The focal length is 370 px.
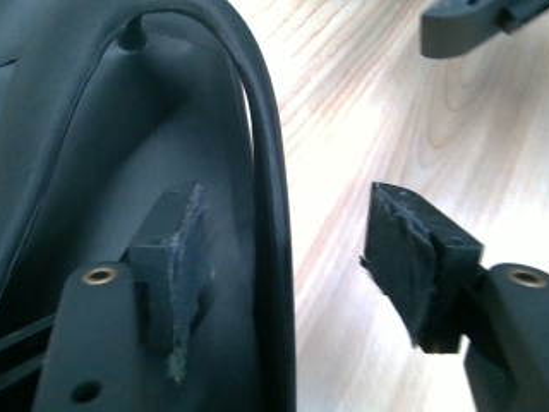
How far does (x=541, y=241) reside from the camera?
198mm

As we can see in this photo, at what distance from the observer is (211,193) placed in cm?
13.7

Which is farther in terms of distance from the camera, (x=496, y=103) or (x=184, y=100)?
(x=496, y=103)

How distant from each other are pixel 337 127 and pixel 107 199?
111 millimetres

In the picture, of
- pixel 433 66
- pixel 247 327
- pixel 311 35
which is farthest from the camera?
pixel 433 66

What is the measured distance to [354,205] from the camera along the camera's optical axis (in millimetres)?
171

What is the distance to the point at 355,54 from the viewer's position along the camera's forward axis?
203mm

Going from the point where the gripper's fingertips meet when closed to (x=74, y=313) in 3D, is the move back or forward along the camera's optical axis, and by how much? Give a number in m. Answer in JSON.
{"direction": "back", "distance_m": 0.053}

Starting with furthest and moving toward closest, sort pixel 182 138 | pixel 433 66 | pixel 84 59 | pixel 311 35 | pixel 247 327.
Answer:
pixel 433 66
pixel 311 35
pixel 182 138
pixel 247 327
pixel 84 59

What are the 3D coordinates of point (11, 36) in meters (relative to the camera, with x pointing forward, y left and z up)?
(0.124, 0.093, 0.060)

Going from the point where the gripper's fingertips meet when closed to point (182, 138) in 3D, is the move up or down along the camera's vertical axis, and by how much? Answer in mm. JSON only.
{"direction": "up", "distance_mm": 28}

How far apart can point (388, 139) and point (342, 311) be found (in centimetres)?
8.9

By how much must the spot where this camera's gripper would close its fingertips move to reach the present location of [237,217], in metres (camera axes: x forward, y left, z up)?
(0.024, 0.016, -0.002)

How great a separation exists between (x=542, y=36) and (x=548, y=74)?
0.106 feet

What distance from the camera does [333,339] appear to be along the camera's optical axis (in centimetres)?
14.8

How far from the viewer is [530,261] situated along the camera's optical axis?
191 millimetres

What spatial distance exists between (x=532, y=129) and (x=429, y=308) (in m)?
0.20

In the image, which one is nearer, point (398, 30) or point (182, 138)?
point (182, 138)

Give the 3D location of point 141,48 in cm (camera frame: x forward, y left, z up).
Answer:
(14.5, 5.3, 6.3)

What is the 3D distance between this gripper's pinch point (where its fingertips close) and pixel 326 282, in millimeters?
55

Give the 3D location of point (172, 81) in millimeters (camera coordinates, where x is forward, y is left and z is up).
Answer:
(148, 41, 50)

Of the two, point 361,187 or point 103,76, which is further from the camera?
point 361,187

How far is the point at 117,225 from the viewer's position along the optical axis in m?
0.12

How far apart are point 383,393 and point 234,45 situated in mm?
136

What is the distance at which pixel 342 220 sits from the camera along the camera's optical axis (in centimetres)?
16.7

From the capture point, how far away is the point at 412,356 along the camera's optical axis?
0.16 meters

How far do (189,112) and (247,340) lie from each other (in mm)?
89
